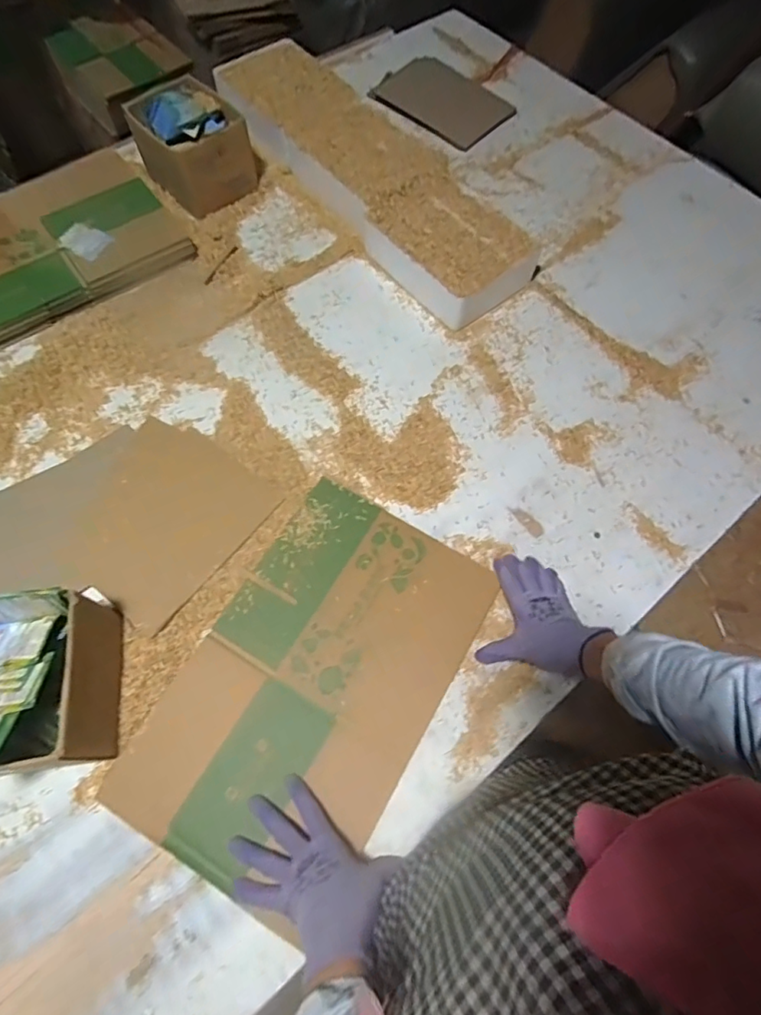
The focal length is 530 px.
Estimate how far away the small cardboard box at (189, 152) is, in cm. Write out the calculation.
Edges: (166, 83), (225, 207)
Real span ≈ 23.5 cm
Span in the image = √((225 − 166)² + (207 − 83)²) = 137 px
Depth = focal length × real span / span in the image = 530 × 23.5 / 137 = 90.9 cm
